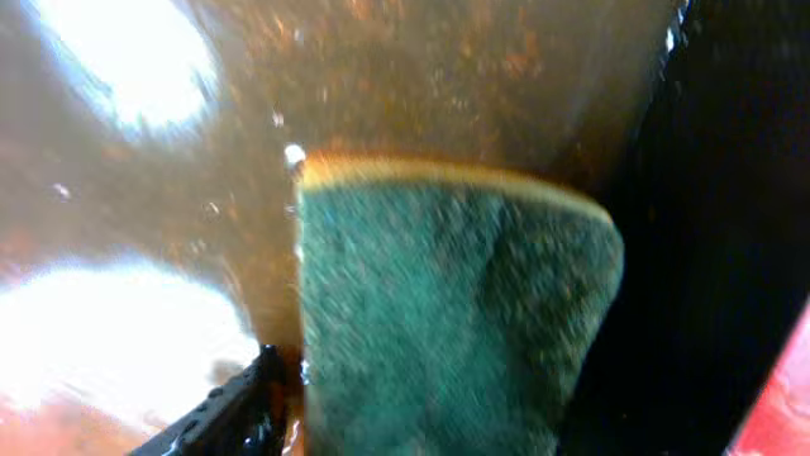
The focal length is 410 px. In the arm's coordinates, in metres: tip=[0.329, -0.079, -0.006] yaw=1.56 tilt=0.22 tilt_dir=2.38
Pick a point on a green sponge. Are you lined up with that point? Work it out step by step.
Green sponge: pixel (462, 264)
Going straight down, the gripper lands at: (403, 374)
Error right in the image: about 0.009 m
Error up in the image: about 0.033 m
Image right, in the arm's axes = (cos(yaw), sin(yaw)) = (cos(1.56), sin(1.56)) = (0.011, 1.000)
Image up, in the arm's axes = (-sin(yaw), cos(yaw)) = (-1.000, 0.011)
Move = error right * image right + error up * image up = 0.009 * (0.011, 1.000) + 0.033 * (-1.000, 0.011) = (-0.033, 0.009) m
New position = tip + move = (0.329, -0.079) + (-0.033, 0.009) = (0.296, -0.070) m
Length of the move = sqrt((-0.033)^2 + 0.009^2) = 0.034 m
Lined up (within 0.02 m)? 0.034 >= 0.02, so no
